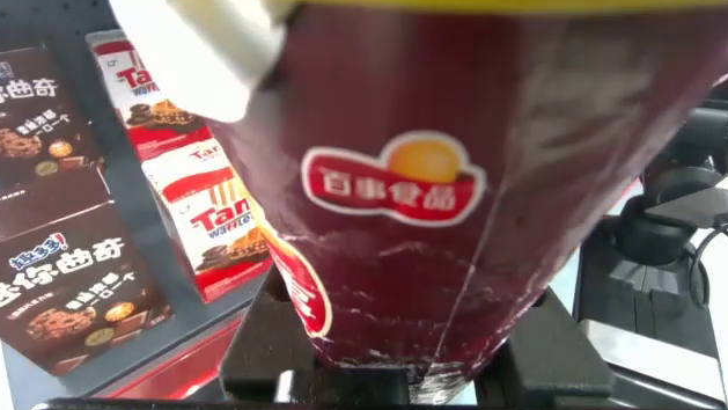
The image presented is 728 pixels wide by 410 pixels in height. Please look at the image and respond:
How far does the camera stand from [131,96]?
1.204 feet

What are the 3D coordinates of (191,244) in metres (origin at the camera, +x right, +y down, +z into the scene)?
(-0.116, 0.027, 0.253)

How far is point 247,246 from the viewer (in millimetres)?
287

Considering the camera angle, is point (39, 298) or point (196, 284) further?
point (196, 284)

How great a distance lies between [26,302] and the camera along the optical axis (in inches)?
7.92

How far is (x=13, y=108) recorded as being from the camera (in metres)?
0.309

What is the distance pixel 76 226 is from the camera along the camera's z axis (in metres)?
0.194

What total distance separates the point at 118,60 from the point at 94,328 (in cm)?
24.2

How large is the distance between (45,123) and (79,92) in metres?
0.055

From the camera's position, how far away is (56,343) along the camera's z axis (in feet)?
0.757

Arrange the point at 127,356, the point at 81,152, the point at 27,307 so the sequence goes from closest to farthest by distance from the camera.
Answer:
the point at 27,307
the point at 127,356
the point at 81,152

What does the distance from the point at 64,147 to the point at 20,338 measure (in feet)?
0.688

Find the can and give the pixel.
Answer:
(456,170)

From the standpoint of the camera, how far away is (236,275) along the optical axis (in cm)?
30.2

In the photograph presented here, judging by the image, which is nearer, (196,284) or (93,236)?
(93,236)

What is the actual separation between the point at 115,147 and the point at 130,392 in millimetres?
273

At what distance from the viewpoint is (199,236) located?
253 millimetres

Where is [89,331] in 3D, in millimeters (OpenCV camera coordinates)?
(-179, 83, 242)
